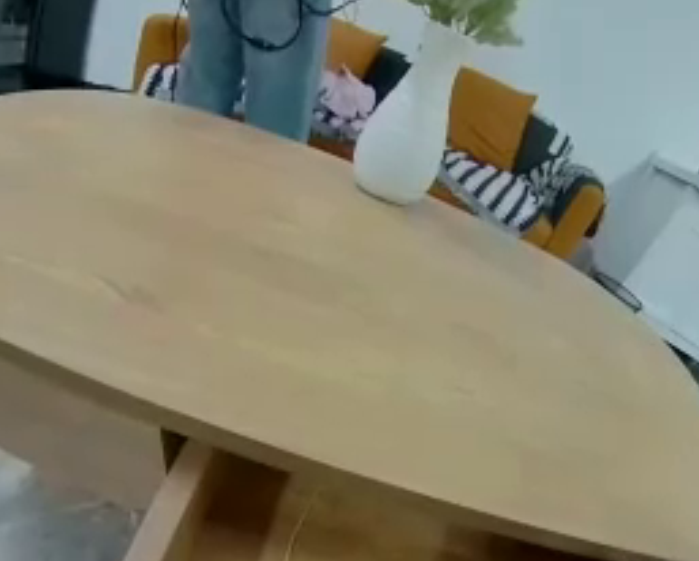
Out of the surface at (x=512, y=483) and the surface at (x=469, y=385), the one further from the camera is the surface at (x=469, y=385).
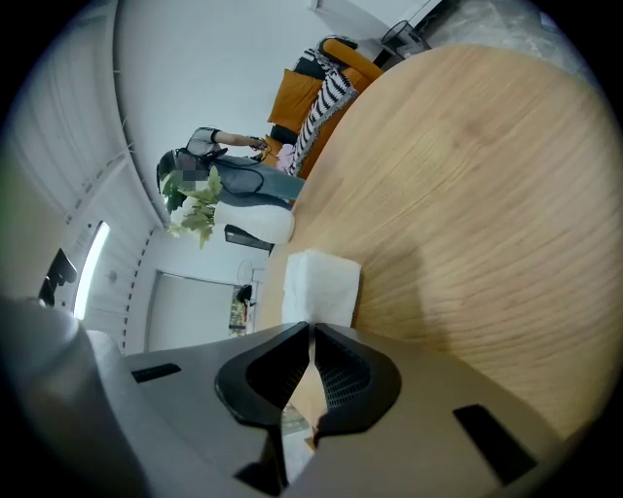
Out of the pack at (x=319, y=282) and the surface at (x=284, y=229), the one further from the camera is the surface at (x=284, y=229).
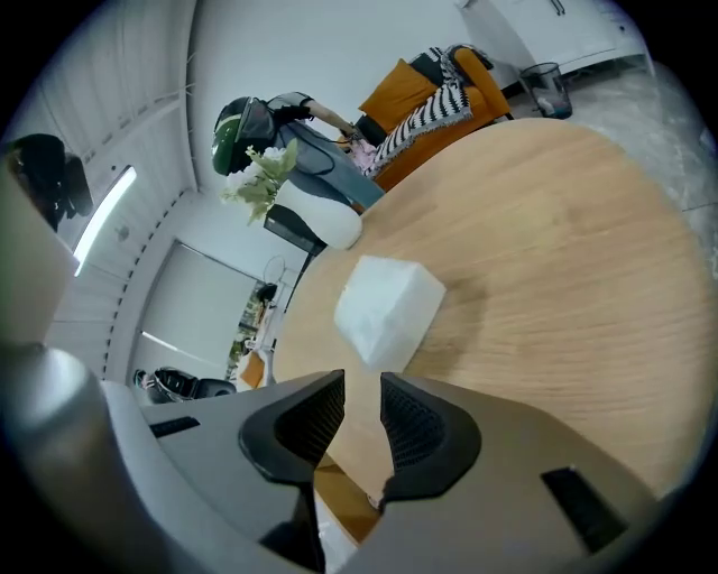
Out of the surface at (x=450, y=249) and the surface at (x=224, y=239), the one further from the camera is the surface at (x=224, y=239).
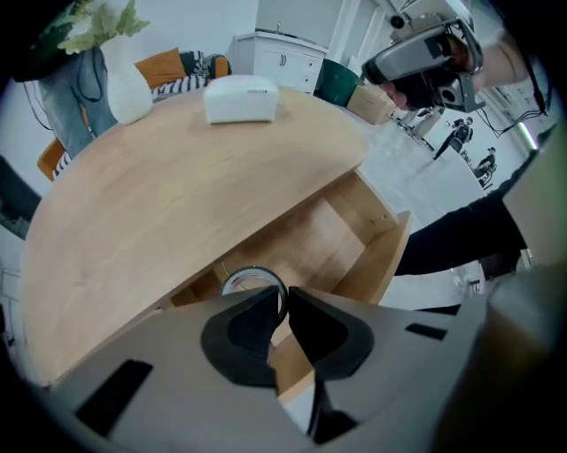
Out of the surface at (x=281, y=327) and the surface at (x=350, y=197), the one further from the camera is the surface at (x=350, y=197).
